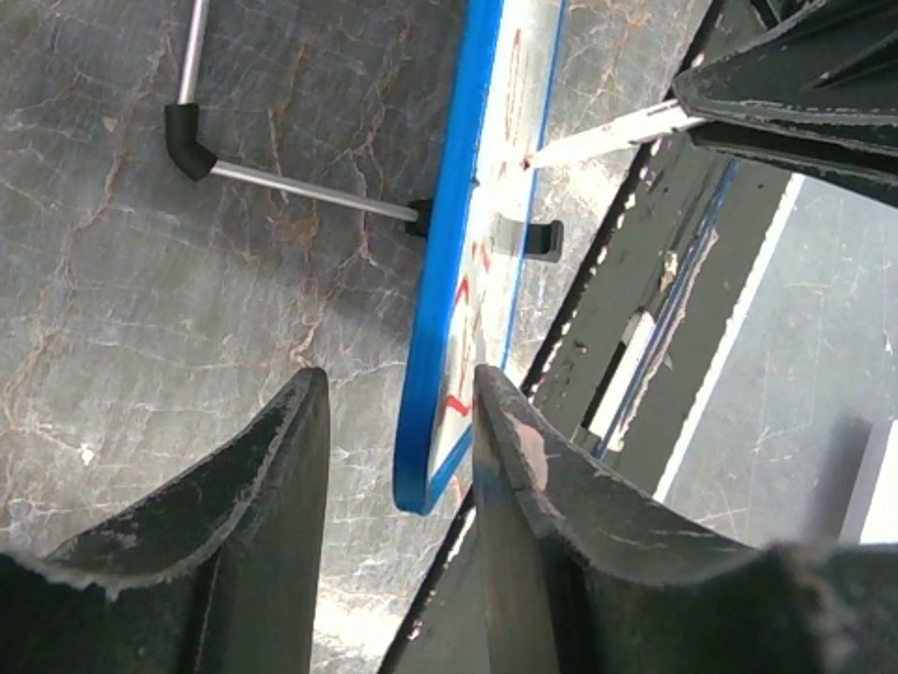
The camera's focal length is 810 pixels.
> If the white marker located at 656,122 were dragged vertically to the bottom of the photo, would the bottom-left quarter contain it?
no
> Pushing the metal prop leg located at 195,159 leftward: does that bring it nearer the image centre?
no
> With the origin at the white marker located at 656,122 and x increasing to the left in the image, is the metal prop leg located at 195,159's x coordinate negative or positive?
positive
